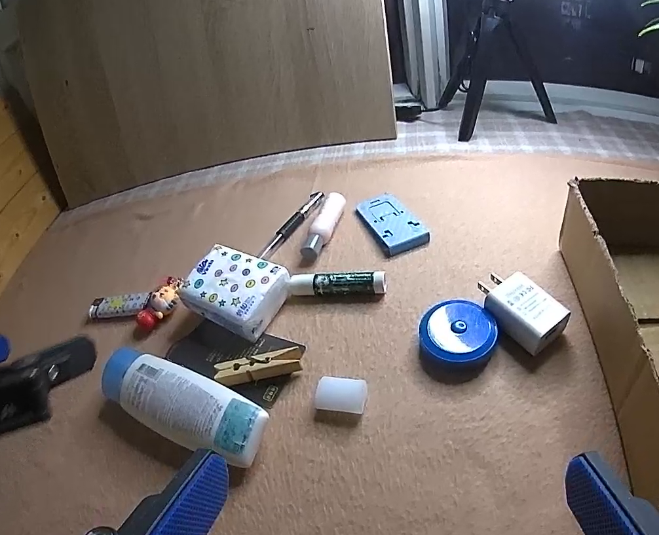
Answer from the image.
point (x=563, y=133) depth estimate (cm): 43.7
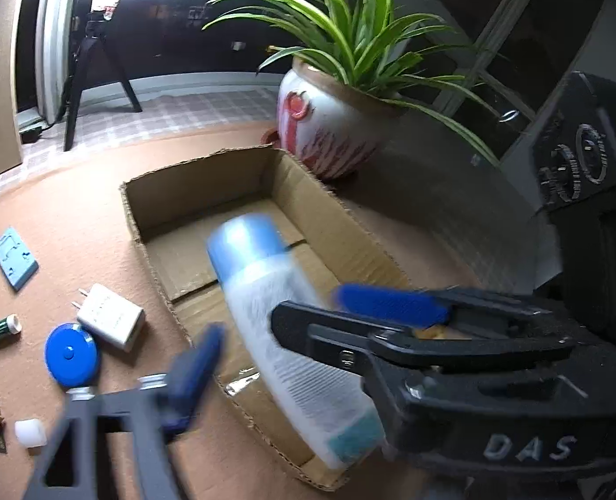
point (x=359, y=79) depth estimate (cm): 26.4
